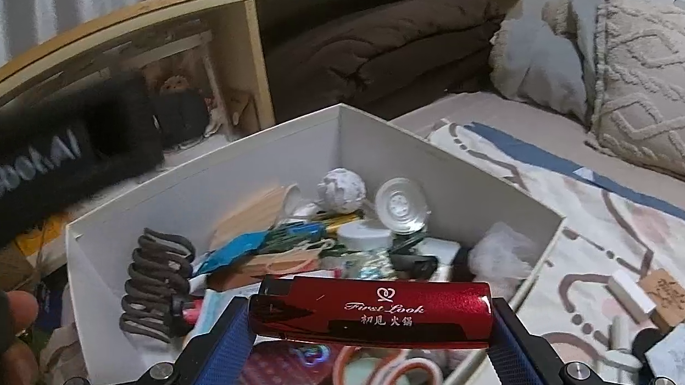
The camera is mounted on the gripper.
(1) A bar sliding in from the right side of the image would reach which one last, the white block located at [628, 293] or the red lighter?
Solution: The red lighter
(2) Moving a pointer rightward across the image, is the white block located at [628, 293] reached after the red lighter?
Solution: Yes
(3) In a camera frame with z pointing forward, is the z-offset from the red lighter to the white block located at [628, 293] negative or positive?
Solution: Positive
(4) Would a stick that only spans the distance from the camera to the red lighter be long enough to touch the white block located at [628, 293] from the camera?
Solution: No
